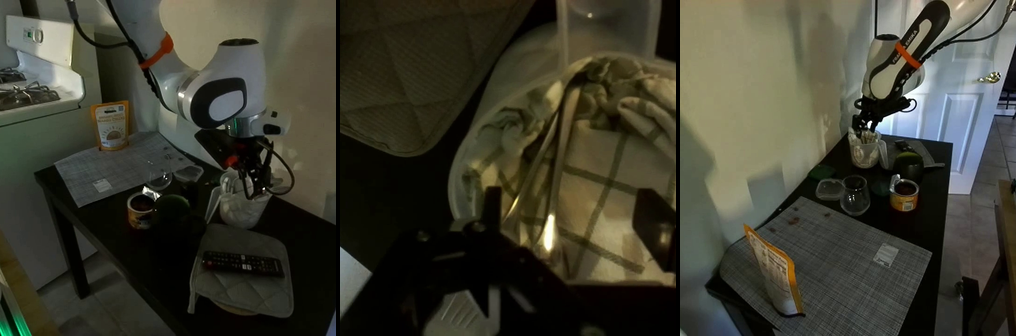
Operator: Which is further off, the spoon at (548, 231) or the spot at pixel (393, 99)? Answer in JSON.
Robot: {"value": "spot at pixel (393, 99)"}
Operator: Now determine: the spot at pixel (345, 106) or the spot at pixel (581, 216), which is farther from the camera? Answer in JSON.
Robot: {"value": "spot at pixel (345, 106)"}
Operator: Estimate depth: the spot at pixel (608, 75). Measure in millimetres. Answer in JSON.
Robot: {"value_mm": 224}
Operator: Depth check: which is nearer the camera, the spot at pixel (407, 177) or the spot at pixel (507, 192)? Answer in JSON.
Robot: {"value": "spot at pixel (507, 192)"}
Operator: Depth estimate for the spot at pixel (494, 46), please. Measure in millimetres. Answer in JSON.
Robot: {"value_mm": 228}
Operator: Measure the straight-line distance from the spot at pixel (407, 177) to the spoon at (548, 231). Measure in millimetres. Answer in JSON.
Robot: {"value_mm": 158}
